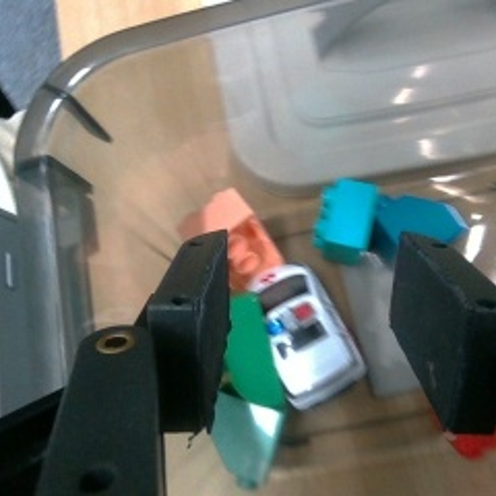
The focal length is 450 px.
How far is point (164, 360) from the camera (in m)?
0.073
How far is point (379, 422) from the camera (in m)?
0.211
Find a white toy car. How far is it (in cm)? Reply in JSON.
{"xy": [319, 360], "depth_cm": 18.0}
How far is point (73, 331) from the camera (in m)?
0.120
